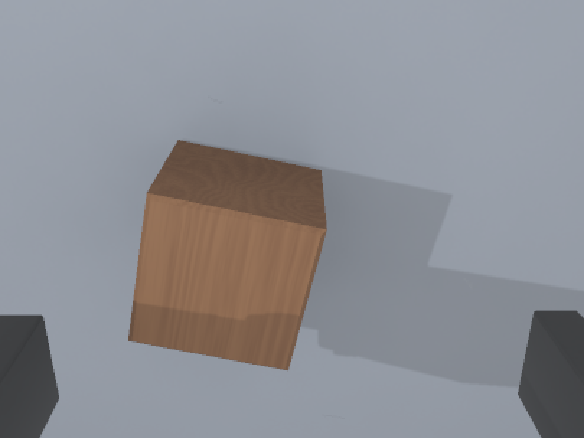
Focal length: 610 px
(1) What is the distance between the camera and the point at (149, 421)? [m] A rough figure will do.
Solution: 0.16 metres
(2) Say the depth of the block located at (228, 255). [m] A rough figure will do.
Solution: 0.11 metres
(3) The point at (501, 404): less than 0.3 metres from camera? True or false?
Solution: true
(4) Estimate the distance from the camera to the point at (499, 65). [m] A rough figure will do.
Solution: 0.12 metres
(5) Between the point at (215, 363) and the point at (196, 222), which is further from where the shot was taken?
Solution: the point at (215, 363)
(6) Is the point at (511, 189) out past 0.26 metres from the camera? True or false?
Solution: false
